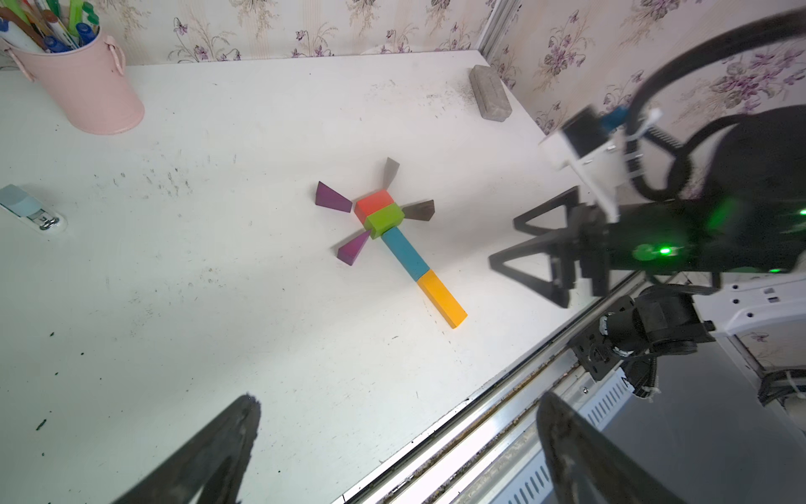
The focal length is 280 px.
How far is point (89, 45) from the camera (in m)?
0.344
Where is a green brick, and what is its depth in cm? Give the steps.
Pixel: (387, 217)
Edge pixels: (368, 229), (401, 209)
Span in the image = √((401 − 368)² + (229 − 209)²) = 39 px
Real span ≈ 6.5 cm
Distance from the camera = focal length × real span ÷ span in the image = 280 × 6.5 ÷ 39 = 46.7 cm
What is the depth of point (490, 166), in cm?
63.3
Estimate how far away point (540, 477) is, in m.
0.384
